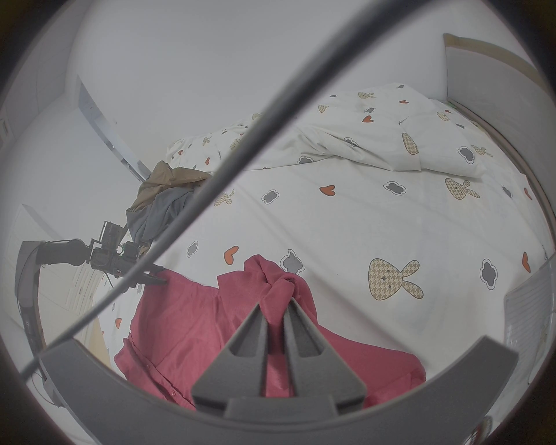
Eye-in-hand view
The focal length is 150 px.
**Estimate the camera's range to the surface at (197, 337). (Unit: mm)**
212 mm

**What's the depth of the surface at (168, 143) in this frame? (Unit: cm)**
117.8 cm

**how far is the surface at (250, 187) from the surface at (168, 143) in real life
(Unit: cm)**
141.1 cm

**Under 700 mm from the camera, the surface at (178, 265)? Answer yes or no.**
yes

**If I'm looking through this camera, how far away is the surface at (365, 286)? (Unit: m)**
0.180 m

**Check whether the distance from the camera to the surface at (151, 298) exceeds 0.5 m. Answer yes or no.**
no

